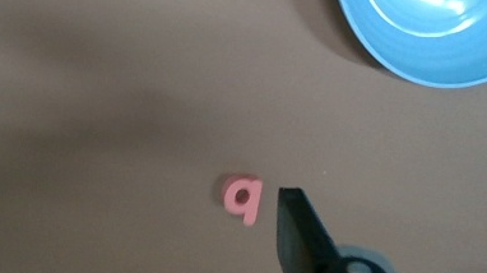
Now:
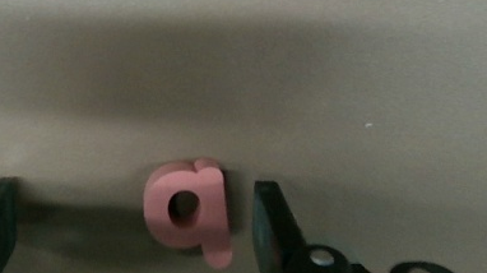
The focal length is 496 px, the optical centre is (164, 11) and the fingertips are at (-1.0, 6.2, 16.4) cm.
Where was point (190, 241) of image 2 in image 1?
[240, 212]
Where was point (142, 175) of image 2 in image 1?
[222, 178]
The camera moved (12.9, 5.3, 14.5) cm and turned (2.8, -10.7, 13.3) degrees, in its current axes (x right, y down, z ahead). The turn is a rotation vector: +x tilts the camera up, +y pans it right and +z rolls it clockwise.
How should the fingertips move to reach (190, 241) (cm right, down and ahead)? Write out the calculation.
Match in image 1: (240, 212)
Lens distortion: small
Corrected for the turn = (240, 212) rotated by (-2.8, 10.7, -13.3) degrees = (393, 217)
Disparity in x = 393 - 190 = 203 px
Pixels from centre = 393 - 164 = 229 px
Depth = (focal length * move right - pixels from centre * move ahead) / disparity = (496 * 12.9 - 229 * 14.5) / 203 = (6398.4 - 3320.5) / 203 = 3077.9 / 203 = 15.2 cm
Right of the camera = (x - centre x) * depth / focal length = (190 - 164) * 15.2 / 496 = 0.8 cm
Down from the camera = (y - centre y) * depth / focal length = (241 - 11) * 15.2 / 496 = 7.0 cm
Offset = (right, down, depth) - fingertips = (0.8, 7.0, 15.2) - (-1.0, 6.2, 16.4) = (1.8, 0.8, -1.2) cm
Between the fingers? yes
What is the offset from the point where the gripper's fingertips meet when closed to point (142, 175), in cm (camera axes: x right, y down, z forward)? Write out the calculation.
Match in image 1: (222, 178)
Lens distortion: small
Corrected for the turn = (222, 178) rotated by (-2.8, 10.7, -13.3) degrees = (363, 184)
Disparity in x = 363 - 142 = 221 px
Pixels from centre = 363 - 164 = 199 px
Depth = (focal length * move right - pixels from centre * move ahead) / disparity = (496 * 12.9 - 199 * 14.5) / 221 = (6398.4 - 2885.5) / 221 = 3512.9 / 221 = 15.9 cm
Right of the camera = (x - centre x) * depth / focal length = (142 - 164) * 15.9 / 496 = -0.7 cm
Down from the camera = (y - centre y) * depth / focal length = (175 - 11) * 15.9 / 496 = 5.3 cm
Offset = (right, down, depth) - fingertips = (-0.7, 5.3, 15.9) - (-1.0, 6.2, 16.4) = (0.3, -0.9, -0.5) cm
Between the fingers? yes
